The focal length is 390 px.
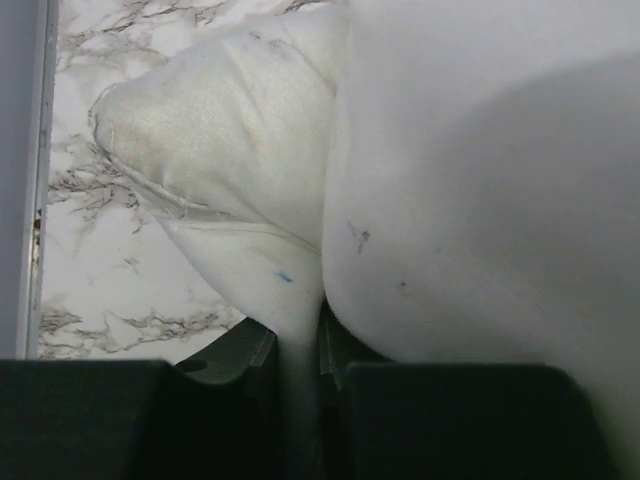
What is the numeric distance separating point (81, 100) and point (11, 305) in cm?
19.8

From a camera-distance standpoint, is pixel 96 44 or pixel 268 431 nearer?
pixel 268 431

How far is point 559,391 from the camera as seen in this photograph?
0.032 m

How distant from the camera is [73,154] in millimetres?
349

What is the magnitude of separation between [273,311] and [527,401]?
0.084m

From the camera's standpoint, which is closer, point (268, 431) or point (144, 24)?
point (268, 431)

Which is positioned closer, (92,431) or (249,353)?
(92,431)

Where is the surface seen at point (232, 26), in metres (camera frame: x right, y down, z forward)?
(-0.079, -0.190, 0.338)

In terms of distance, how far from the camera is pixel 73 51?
1.178 ft

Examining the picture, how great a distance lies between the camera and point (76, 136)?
0.350 metres

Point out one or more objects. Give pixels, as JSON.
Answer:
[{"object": "pillow", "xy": [470, 180]}]

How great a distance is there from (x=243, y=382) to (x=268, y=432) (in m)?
0.022

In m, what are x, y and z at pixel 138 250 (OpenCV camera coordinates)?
(-0.157, 0.005, 0.330)

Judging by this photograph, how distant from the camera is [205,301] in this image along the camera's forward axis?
31.7 centimetres

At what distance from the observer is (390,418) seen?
0.099 ft

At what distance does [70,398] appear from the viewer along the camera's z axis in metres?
0.031

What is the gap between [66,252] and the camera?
1.118 feet

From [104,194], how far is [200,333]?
0.150 meters
